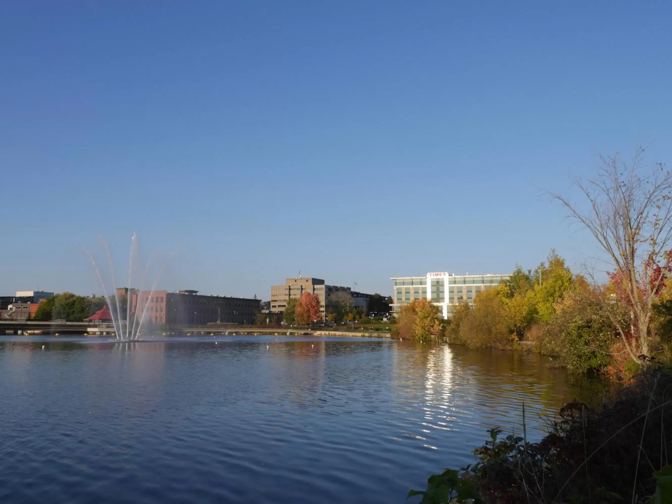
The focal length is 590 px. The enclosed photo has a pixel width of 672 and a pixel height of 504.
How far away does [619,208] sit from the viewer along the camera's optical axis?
27167mm

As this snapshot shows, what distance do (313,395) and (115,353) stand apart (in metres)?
40.5

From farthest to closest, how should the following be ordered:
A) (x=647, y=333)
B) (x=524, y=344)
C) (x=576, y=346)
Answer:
1. (x=524, y=344)
2. (x=576, y=346)
3. (x=647, y=333)

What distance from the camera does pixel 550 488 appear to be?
759cm

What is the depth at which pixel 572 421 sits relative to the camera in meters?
8.31

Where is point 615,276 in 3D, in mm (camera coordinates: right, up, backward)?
(16595, -1475, -34779)

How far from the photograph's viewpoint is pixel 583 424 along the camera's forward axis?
7.73 m

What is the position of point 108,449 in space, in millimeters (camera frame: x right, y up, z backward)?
(-6683, -5809, -17540)

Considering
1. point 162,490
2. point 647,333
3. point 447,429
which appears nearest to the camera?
point 162,490

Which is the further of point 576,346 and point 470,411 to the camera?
point 576,346

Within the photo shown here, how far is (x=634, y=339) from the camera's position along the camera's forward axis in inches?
1221

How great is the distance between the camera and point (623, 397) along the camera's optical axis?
1248 centimetres

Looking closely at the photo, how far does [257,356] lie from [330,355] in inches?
340

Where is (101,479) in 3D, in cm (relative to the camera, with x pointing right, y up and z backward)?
(-567, -551, -1444)

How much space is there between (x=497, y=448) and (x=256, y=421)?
14.5m

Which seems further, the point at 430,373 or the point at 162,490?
the point at 430,373

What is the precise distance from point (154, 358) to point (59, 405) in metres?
30.7

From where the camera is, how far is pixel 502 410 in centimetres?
2426

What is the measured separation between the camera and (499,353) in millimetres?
68554

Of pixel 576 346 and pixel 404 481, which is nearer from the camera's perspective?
pixel 404 481

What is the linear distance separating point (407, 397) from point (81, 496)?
18.5 m

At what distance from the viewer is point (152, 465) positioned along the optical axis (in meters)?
15.7

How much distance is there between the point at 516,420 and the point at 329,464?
8951mm
